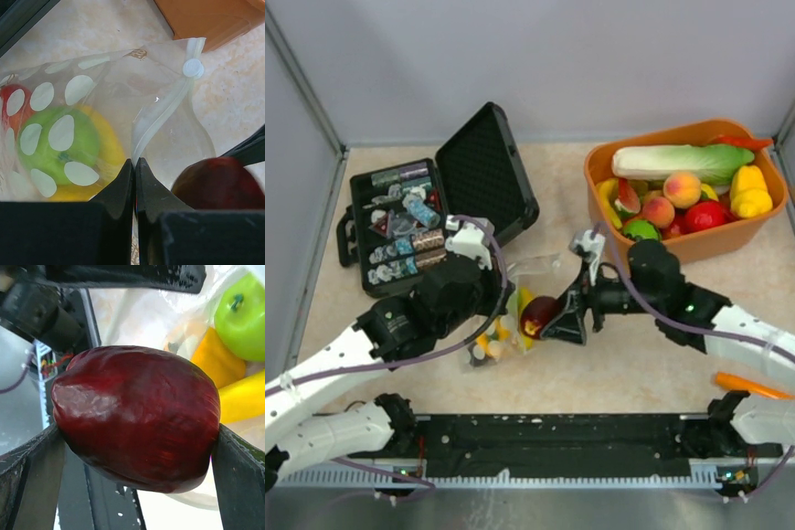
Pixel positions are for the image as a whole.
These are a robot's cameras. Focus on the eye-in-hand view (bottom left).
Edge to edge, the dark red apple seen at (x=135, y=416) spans 7.4 cm.
